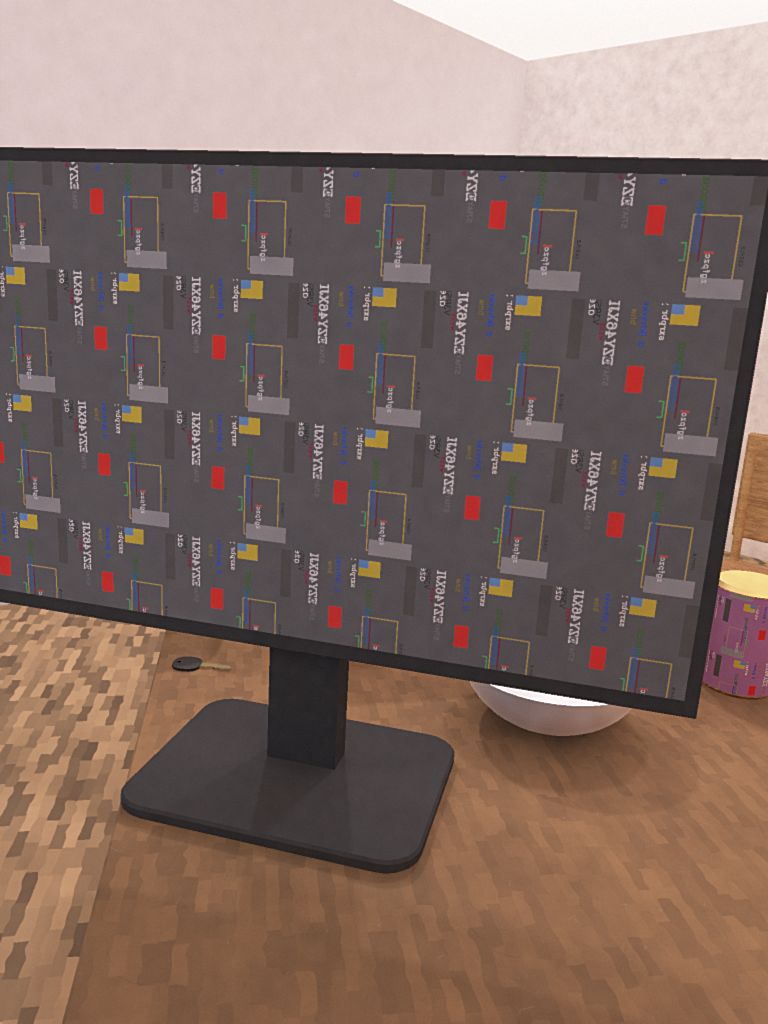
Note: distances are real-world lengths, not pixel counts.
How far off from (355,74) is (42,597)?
371.7cm

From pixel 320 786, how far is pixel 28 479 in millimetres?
318

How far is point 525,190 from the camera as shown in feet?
1.61

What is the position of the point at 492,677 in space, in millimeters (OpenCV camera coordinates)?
(74, 113, 567)

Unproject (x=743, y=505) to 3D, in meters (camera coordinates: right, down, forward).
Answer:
(1.074, -0.019, 2.473)

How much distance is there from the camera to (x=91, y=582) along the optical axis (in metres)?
0.63

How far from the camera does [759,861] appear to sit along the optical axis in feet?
1.86

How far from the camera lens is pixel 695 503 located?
1.658 feet

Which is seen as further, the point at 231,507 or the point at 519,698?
the point at 519,698

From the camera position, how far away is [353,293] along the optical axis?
530 mm

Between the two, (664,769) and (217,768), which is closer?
(217,768)

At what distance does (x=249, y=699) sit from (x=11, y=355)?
1.155ft

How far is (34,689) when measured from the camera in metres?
2.44

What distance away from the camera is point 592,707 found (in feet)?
2.18

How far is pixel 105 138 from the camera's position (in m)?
2.96

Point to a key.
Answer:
[195,664]

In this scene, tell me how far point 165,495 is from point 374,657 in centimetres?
19.1

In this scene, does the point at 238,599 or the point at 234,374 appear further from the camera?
the point at 238,599
